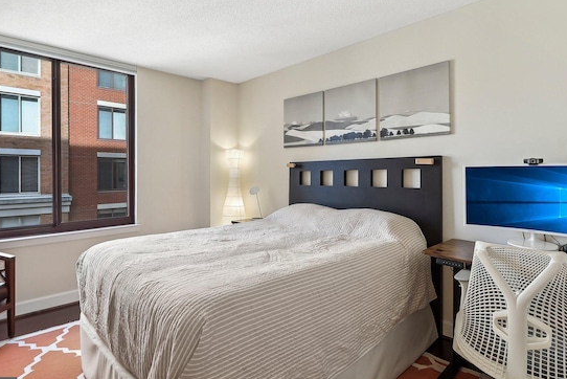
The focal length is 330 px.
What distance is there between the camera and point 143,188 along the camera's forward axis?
12.6 ft

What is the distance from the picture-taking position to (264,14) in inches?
100

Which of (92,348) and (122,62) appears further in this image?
(122,62)

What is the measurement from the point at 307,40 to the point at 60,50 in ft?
7.84

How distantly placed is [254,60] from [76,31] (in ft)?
5.43

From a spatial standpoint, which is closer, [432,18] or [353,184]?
[432,18]

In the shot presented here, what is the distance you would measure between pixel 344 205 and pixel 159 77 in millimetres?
2648

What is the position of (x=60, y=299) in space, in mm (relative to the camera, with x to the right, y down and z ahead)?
(-2201, 1083, 3297)

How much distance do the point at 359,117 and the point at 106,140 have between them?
9.00 feet

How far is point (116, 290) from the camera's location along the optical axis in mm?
1699

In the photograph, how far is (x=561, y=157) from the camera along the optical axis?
2.11m

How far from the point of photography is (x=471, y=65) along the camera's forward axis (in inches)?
97.0

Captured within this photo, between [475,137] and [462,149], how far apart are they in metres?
0.12

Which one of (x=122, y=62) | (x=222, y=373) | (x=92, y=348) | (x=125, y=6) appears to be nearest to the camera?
(x=222, y=373)

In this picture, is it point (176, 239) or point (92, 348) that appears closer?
point (92, 348)

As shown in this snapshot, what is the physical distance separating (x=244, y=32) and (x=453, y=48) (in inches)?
67.5

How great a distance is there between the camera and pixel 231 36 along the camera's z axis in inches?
116

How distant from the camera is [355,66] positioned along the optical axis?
3161 millimetres

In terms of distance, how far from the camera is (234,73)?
4.03 m

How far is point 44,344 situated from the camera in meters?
2.54

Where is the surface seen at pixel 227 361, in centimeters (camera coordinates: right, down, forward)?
(-21, 64, 127)

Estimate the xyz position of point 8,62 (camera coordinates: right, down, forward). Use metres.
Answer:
(-2.58, -1.19, 3.05)

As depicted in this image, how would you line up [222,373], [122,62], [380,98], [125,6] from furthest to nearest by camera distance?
[122,62]
[380,98]
[125,6]
[222,373]
